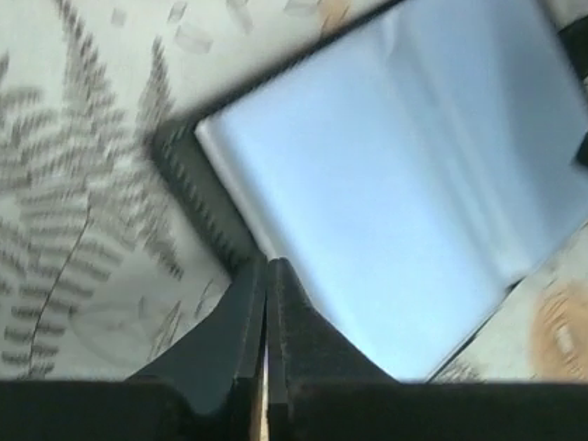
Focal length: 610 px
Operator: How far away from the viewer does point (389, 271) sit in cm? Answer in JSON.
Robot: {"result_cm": 17}
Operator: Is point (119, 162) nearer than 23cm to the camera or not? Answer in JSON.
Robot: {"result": true}
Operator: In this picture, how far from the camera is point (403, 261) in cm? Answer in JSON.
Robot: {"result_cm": 18}
